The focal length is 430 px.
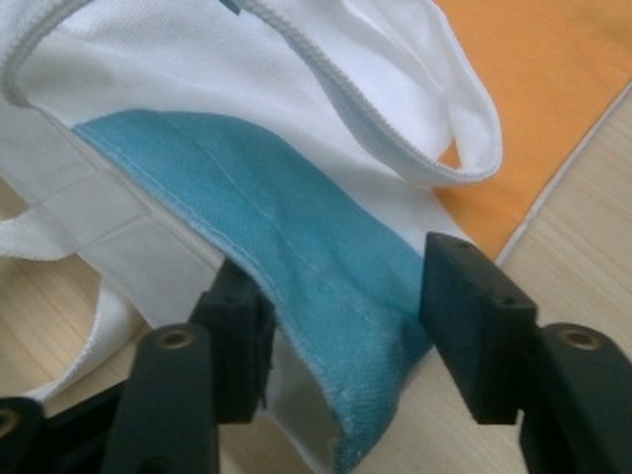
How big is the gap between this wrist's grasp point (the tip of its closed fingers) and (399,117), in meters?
0.090

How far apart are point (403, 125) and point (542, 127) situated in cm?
6.6

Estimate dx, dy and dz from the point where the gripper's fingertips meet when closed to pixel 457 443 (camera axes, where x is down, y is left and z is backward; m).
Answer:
(0.059, -0.037, -0.023)

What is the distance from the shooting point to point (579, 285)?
168 millimetres

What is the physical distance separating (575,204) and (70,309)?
19.2 cm

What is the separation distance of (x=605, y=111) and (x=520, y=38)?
5.3 centimetres

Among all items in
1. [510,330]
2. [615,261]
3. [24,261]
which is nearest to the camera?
[510,330]

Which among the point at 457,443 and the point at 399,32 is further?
the point at 399,32

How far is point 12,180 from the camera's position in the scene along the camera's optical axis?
133 millimetres

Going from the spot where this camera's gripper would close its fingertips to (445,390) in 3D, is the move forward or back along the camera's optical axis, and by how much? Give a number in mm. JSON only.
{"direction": "forward", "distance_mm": 29}

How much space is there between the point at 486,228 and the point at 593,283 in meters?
0.048

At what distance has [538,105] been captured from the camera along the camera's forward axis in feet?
0.643

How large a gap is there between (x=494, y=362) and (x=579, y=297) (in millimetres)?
117

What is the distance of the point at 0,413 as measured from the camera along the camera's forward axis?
0.180 ft

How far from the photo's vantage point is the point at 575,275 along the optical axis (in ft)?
0.555

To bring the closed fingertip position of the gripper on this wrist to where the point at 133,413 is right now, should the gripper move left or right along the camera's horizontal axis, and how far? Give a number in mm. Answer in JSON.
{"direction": "left", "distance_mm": 30}

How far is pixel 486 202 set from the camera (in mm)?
170

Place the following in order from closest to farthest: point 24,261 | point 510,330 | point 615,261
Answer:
point 510,330 → point 24,261 → point 615,261

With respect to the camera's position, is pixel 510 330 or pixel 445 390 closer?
pixel 510 330

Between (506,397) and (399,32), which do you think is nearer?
(506,397)

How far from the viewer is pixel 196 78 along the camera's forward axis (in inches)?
6.75

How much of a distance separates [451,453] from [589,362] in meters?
0.088

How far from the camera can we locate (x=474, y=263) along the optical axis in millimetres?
85

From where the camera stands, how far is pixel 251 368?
75 mm

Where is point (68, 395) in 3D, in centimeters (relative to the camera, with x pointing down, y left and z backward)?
(3.9, 6.0, -10.3)

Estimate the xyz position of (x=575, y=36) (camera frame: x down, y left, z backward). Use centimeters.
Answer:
(-10.0, -13.0, -21.5)

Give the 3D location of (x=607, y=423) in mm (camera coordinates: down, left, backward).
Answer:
(22, -35, -51)
